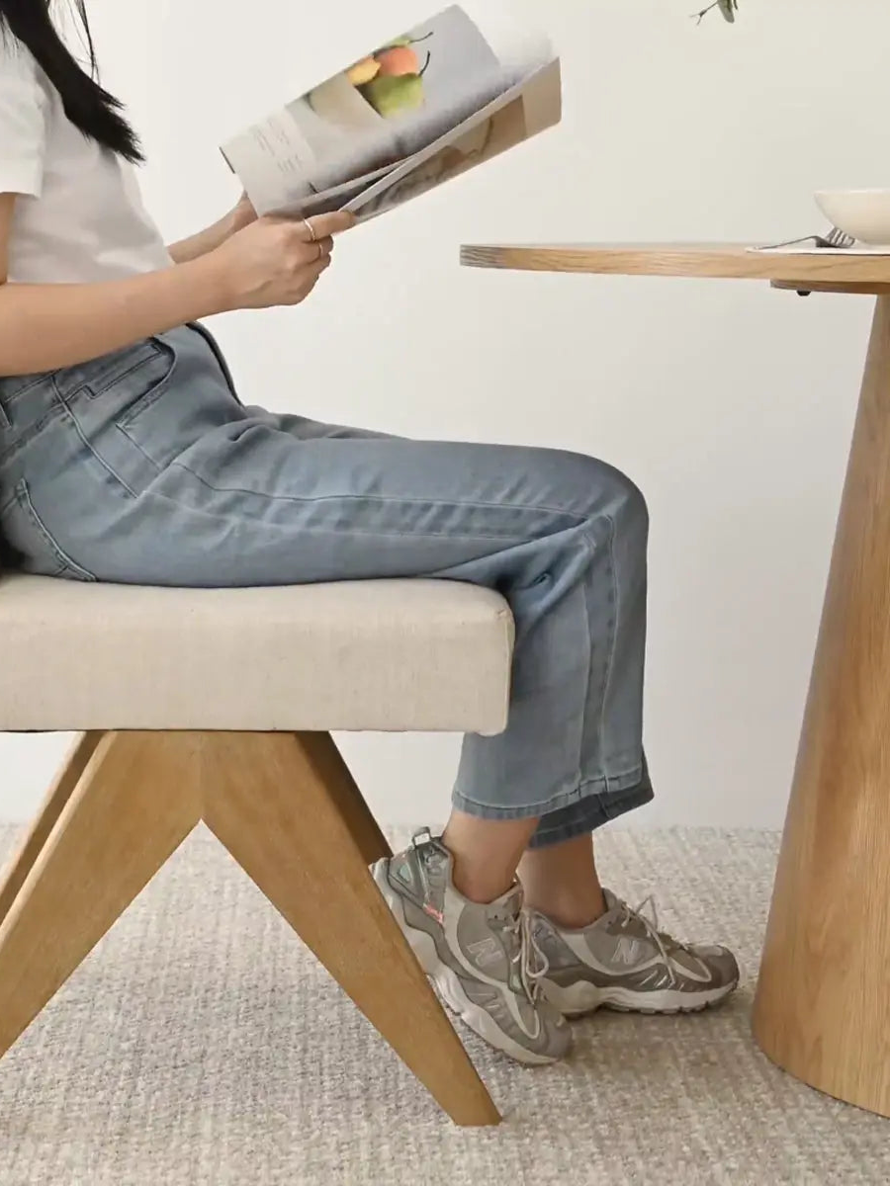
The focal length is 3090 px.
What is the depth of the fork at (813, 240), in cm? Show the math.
Endpoints: (759, 247), (852, 246)
Actual size: about 7.8 cm
Size in pixels = sqrt((852 - 759)^2 + (247 - 246)^2) = 93 px
Depth = focal length * actual size / size in pixels = 3090 * 7.8 / 93 = 259.2 cm
